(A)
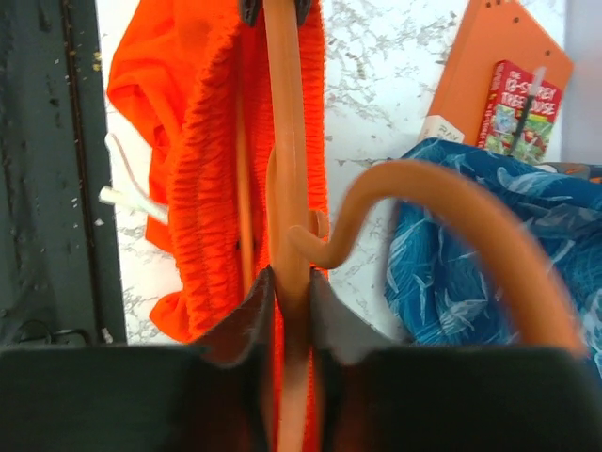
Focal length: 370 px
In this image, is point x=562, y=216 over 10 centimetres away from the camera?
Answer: Yes
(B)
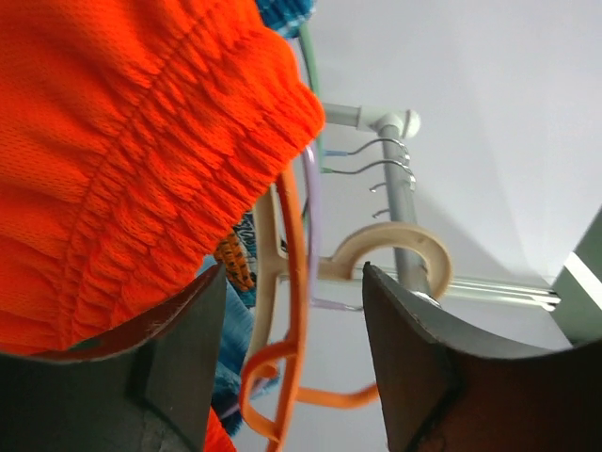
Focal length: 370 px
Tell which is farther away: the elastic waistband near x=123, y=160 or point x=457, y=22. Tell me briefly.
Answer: Looks like point x=457, y=22.
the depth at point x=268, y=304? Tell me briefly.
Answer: Estimated at 26.1 centimetres.
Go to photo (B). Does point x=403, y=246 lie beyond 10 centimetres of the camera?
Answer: Yes
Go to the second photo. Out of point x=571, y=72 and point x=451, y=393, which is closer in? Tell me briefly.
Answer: That's point x=451, y=393.
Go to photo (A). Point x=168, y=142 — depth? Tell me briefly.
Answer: About 37.1 centimetres.
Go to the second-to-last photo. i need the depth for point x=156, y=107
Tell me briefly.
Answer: Somewhere near 35.0 centimetres.
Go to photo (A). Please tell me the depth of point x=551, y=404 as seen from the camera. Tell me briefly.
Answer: About 3.1 centimetres from the camera.
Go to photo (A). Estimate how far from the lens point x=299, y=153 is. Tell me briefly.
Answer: Roughly 11.9 centimetres.
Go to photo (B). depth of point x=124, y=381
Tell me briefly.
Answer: Maybe 6.3 centimetres.
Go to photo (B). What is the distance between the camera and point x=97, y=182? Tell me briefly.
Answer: Maybe 12.1 centimetres.
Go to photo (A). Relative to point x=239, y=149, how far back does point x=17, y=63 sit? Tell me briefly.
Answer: Depth difference is 14.9 centimetres.
